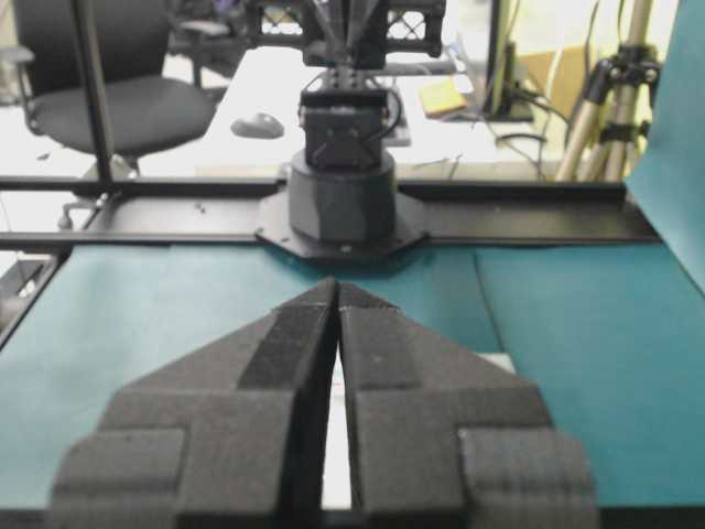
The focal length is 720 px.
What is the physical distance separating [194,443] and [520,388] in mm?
39

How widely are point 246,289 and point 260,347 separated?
1.980 feet

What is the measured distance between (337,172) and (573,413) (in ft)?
1.07

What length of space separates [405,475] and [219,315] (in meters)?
0.60

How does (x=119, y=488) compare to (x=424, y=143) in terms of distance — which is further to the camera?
(x=424, y=143)

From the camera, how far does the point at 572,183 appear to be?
909mm

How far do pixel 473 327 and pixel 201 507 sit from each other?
591 millimetres

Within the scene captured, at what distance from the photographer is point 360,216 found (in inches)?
28.90

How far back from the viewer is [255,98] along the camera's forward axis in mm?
1378

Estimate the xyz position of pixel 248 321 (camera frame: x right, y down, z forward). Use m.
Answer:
(-0.092, 0.042, 0.658)

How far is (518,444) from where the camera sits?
0.08 metres

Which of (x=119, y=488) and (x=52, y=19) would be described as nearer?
(x=119, y=488)

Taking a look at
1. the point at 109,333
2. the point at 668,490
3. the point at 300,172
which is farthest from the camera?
the point at 300,172

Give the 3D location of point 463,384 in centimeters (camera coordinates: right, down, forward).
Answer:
(1.4, 1.3, 8.8)

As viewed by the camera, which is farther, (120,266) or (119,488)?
(120,266)

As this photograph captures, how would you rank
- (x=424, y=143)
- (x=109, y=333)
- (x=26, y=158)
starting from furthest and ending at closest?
(x=26, y=158), (x=424, y=143), (x=109, y=333)

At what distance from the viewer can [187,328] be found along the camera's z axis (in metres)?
0.65

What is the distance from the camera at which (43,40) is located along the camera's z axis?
1.96 m

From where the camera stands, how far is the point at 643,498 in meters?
0.49

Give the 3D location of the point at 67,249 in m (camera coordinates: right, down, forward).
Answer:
(-0.303, -0.028, 0.771)

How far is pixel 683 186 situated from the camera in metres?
0.77

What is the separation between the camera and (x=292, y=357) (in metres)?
0.10

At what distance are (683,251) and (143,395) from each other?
2.533 ft
